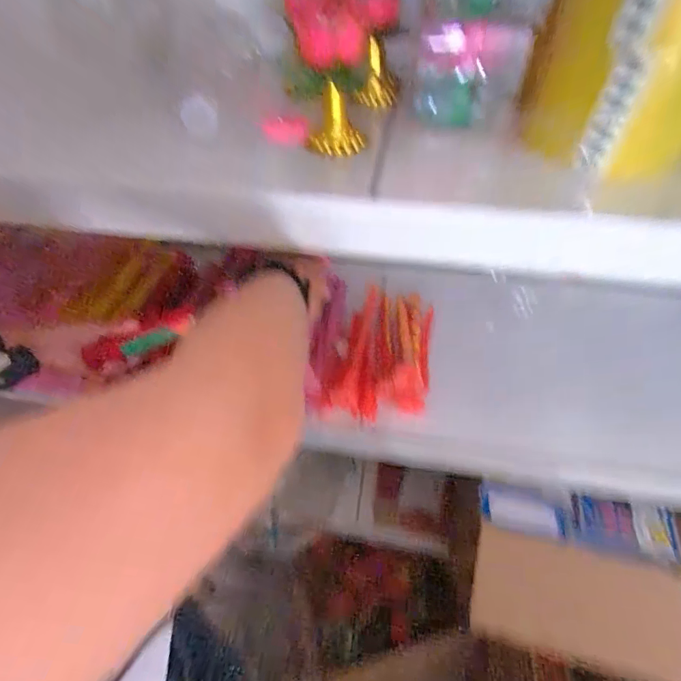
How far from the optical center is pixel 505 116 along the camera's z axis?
0.45 m

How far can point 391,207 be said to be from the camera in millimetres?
304

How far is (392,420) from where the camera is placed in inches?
23.80

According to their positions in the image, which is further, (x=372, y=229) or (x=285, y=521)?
(x=285, y=521)

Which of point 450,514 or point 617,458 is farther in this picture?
point 450,514

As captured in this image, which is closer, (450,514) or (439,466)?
(439,466)

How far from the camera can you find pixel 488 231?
308 millimetres

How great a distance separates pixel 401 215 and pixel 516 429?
1.347 feet

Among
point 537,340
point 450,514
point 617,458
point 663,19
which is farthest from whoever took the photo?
point 450,514

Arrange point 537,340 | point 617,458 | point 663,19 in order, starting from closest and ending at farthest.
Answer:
point 663,19, point 617,458, point 537,340

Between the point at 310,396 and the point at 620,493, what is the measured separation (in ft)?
1.47

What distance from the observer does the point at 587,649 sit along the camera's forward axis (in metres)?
0.56

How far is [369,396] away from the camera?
1.986ft

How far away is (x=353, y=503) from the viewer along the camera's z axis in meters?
0.91

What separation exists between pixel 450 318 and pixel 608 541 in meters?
0.42

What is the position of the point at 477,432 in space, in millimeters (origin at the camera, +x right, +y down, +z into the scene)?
(198, 133, 586)

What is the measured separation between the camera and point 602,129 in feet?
1.10

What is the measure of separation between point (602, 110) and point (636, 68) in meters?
0.03

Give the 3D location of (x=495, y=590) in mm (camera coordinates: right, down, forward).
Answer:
(233, 377, 614)

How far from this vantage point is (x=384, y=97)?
1.594ft

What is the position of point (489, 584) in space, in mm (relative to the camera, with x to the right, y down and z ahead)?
(227, 372, 621)

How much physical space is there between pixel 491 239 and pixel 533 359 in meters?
0.35

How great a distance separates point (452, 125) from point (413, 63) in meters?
0.08
